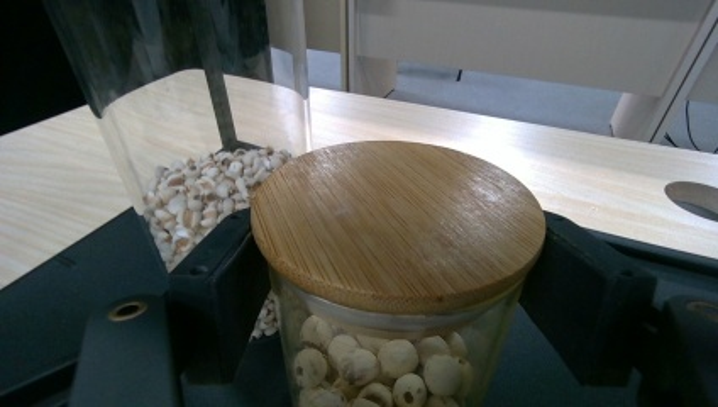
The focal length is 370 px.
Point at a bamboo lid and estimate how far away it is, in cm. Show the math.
Position in the image: (397, 224)
Edges: (253, 227), (544, 227)
Size in the image = 544 - 253 = 291 px
Physical size: about 6.3 cm
Depth = focal length * physical size / size in the image = 370 * 6.3 / 291 = 8.0 cm
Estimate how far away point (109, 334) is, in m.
0.056
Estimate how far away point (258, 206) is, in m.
0.084
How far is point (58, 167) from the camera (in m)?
0.321
